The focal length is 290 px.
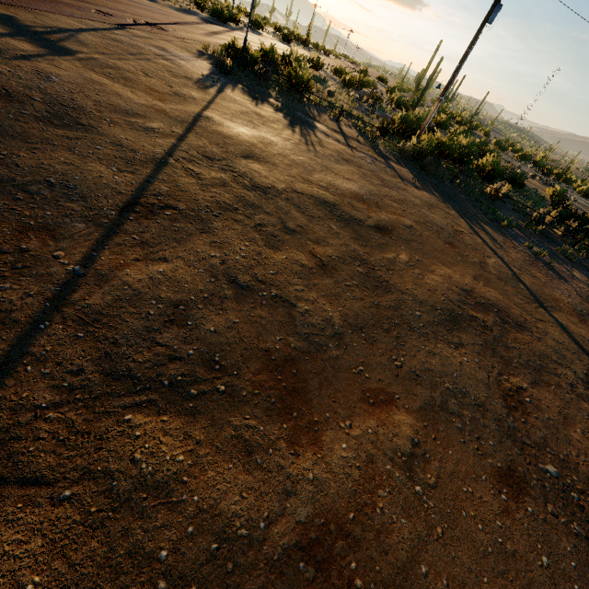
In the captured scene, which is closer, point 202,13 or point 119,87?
point 119,87

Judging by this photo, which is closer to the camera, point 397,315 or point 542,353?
point 397,315

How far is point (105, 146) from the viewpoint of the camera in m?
5.98

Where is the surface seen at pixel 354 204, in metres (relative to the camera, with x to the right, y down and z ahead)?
(1.76, -2.62, 8.60)

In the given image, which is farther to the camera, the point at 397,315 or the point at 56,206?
the point at 397,315

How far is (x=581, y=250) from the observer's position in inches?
633

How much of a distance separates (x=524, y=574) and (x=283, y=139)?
11643 mm

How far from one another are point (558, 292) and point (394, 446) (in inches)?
396

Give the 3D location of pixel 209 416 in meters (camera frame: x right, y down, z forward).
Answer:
(-0.90, 1.29, 3.11)

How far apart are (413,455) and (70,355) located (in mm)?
4048

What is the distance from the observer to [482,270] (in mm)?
8820

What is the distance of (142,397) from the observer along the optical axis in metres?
3.00

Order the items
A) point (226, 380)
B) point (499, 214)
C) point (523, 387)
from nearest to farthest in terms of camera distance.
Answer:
point (226, 380)
point (523, 387)
point (499, 214)

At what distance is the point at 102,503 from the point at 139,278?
2.58 meters

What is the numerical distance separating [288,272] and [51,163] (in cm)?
444

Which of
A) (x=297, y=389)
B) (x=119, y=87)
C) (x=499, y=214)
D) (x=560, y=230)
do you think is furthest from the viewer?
(x=560, y=230)

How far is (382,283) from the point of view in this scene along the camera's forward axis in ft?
20.2

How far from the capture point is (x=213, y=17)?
36250 mm

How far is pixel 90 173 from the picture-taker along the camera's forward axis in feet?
17.0

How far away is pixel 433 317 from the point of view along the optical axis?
594 centimetres

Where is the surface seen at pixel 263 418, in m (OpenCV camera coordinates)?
(-0.35, 1.39, 3.30)

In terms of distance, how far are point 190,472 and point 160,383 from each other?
95 centimetres

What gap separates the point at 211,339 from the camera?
3750 millimetres
